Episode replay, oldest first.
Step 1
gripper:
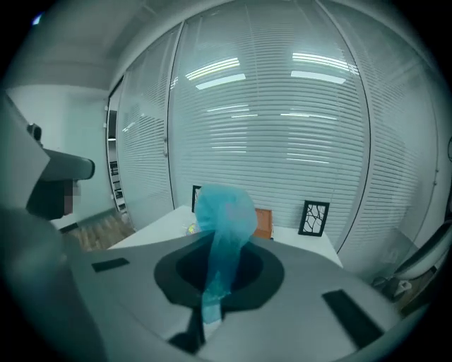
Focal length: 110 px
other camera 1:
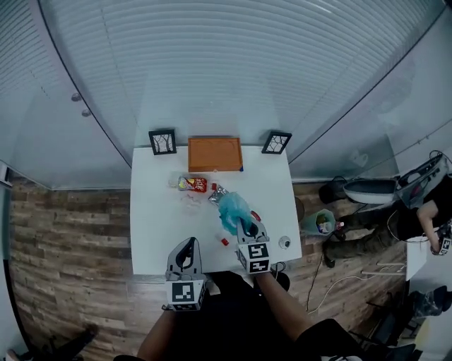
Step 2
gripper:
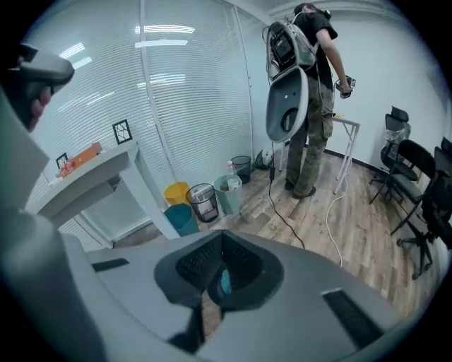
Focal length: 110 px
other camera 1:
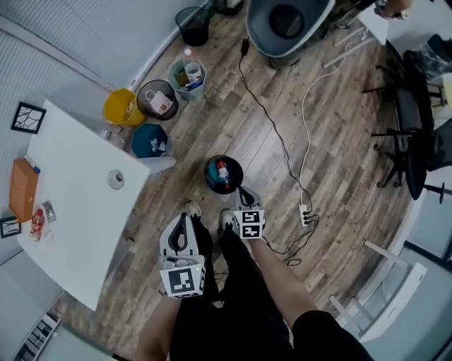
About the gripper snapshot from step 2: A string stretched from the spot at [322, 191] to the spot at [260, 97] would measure 138.2 centimetres.
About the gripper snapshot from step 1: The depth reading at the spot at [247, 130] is 43.2 centimetres.
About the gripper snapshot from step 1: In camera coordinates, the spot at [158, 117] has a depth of 61.9 centimetres.
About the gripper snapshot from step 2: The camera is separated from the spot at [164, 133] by 74.0 centimetres.
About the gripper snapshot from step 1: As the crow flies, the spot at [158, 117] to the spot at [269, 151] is 75.3 centimetres.
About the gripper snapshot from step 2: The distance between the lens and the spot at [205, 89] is 78.7 centimetres.
